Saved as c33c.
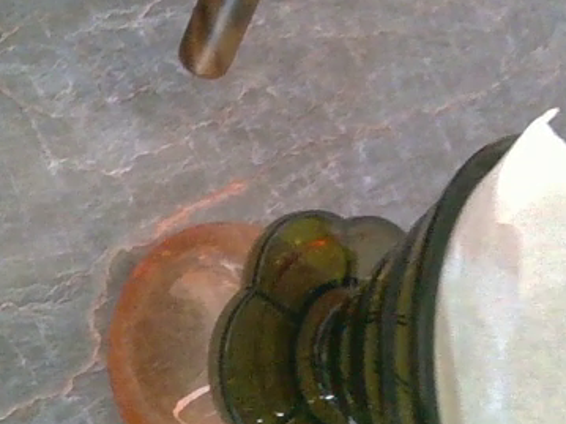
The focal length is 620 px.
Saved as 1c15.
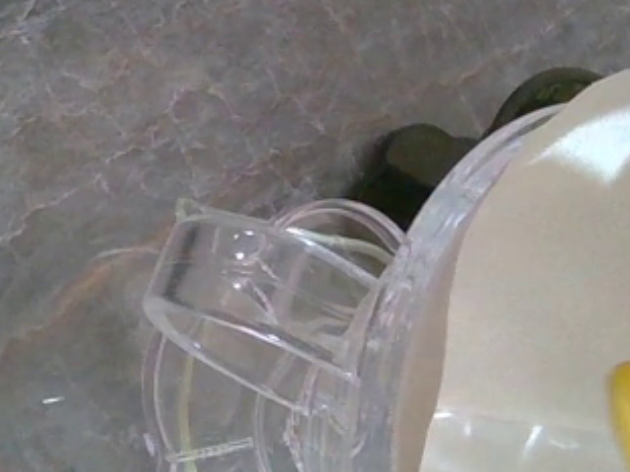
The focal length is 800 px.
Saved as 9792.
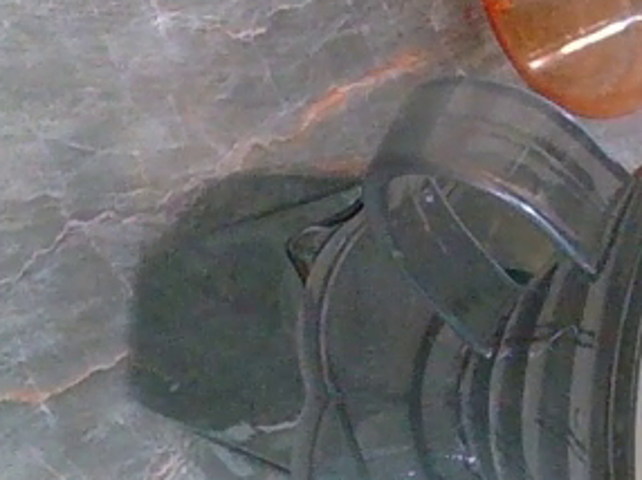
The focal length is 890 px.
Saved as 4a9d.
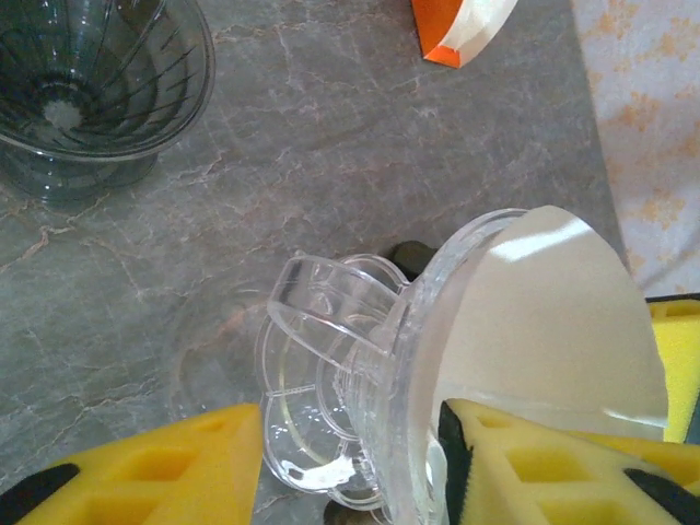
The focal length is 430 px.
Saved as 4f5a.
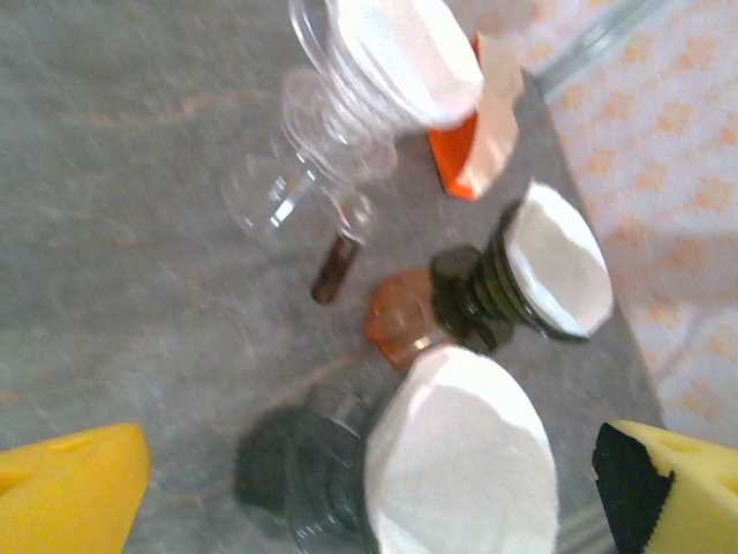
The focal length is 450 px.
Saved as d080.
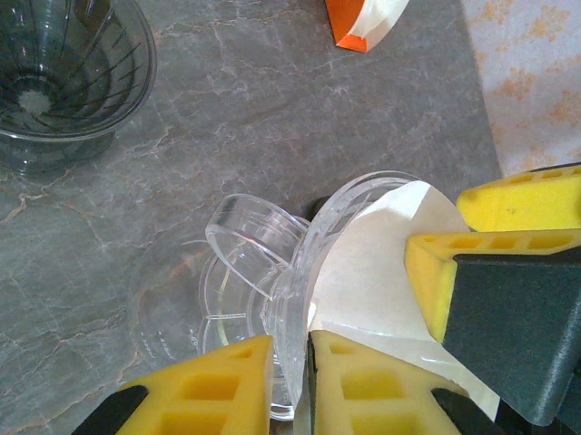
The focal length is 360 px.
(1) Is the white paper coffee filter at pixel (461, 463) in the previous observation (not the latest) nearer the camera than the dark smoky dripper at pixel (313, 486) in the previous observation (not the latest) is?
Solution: Yes
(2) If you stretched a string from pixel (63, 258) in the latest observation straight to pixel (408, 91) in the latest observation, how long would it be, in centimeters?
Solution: Approx. 44.4 centimeters
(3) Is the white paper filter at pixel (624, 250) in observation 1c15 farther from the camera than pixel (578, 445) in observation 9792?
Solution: Yes
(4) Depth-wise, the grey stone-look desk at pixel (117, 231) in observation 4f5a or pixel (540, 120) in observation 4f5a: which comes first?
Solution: The grey stone-look desk at pixel (117, 231) in observation 4f5a
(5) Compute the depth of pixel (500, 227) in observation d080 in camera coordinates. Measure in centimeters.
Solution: Approx. 17.5 centimeters
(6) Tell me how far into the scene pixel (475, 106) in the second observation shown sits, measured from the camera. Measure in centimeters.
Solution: Approx. 37.5 centimeters
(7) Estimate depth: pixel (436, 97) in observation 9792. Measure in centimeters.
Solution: Approx. 10.4 centimeters
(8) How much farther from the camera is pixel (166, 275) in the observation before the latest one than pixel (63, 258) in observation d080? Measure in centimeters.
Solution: 11.0 centimeters
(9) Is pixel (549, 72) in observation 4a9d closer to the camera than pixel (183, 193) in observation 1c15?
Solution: No
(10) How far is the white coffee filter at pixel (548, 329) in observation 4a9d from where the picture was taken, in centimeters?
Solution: Approx. 16.9 centimeters
